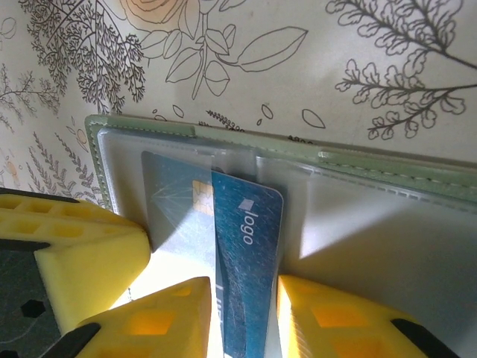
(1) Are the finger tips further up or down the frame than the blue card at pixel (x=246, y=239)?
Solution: down
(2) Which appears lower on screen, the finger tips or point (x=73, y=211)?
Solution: the finger tips
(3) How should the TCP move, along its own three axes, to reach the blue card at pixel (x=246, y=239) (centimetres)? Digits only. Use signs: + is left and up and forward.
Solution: [-0.1, 1.7, 0.4]
